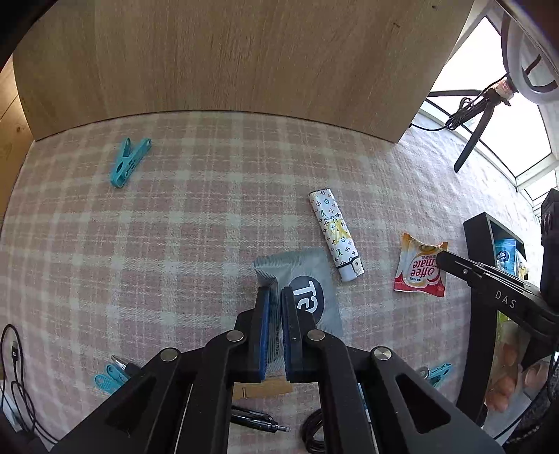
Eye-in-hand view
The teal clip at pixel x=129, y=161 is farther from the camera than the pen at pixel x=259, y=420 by 1.3 inches.
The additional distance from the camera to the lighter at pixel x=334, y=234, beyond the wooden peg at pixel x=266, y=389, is 1.8 inches.
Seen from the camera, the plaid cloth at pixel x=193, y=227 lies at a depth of 6.2 inches.
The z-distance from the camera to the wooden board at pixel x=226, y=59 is 5.7 inches.
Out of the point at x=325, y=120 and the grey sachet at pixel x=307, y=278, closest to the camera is the grey sachet at pixel x=307, y=278.
